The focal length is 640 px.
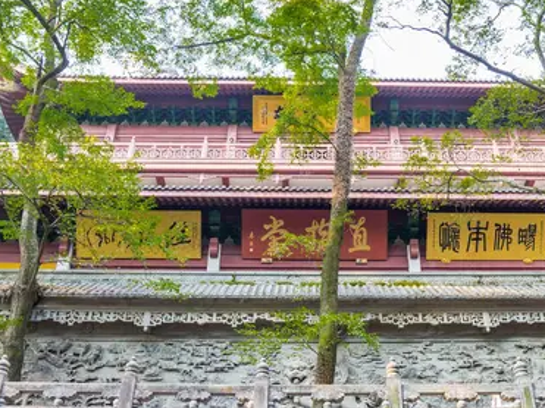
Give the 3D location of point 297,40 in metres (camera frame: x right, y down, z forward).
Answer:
(0.33, -2.15, 8.39)

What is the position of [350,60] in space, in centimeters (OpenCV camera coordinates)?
(110, -202, 896)

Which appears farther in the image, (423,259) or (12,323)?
(423,259)

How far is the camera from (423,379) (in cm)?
898

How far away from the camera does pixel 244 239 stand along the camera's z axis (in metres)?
11.2

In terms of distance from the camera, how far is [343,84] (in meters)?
8.85

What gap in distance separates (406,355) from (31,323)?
5518 mm

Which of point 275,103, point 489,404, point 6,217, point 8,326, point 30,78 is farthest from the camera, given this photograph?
point 275,103

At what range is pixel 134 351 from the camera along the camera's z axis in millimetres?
9496

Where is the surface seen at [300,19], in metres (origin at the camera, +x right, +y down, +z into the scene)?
(0.36, -2.32, 8.06)

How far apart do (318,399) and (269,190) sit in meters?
5.18

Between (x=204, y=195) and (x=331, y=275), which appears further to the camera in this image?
(x=204, y=195)

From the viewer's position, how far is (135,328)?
963 centimetres

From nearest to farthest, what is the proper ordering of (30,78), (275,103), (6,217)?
(30,78)
(6,217)
(275,103)

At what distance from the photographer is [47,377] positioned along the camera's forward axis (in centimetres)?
931

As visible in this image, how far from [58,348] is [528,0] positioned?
8.22 metres

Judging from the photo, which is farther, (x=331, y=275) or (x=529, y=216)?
(x=529, y=216)

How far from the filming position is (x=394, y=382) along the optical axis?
6.00 m

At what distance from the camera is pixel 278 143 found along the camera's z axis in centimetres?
1292

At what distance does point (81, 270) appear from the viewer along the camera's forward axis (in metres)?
11.0

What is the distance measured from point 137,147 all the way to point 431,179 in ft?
21.1

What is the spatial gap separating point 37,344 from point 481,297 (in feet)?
21.5

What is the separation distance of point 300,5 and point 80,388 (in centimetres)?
514
